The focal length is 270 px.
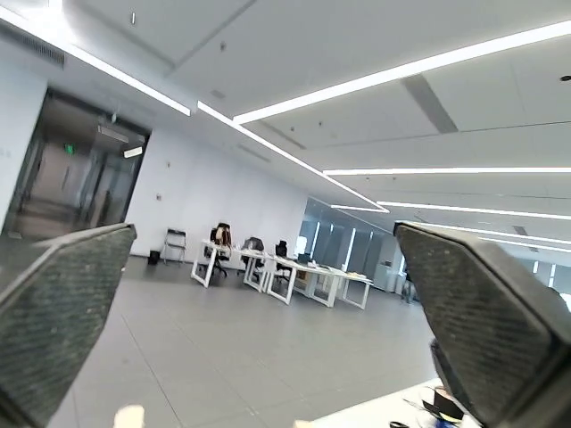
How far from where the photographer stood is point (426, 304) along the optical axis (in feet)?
0.253

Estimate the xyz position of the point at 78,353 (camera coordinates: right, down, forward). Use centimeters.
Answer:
(-5.1, 3.3, 6.8)

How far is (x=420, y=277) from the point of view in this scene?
0.080m

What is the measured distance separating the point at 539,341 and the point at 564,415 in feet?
0.036

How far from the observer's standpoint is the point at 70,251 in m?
0.065

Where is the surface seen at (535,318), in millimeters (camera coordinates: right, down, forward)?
(43, 16, 45)

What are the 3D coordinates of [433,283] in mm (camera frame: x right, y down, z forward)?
(41, 16, 74)

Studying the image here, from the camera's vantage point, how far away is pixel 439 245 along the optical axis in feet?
0.232

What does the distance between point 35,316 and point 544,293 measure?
0.322ft

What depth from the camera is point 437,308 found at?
0.237ft

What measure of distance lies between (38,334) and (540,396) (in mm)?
95

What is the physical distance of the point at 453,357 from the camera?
0.065 metres

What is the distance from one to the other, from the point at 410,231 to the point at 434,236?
13 mm

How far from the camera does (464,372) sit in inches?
2.40

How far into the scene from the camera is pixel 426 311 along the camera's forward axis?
0.078 meters

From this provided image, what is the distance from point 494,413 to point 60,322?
0.306ft

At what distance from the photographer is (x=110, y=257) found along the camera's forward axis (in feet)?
0.268
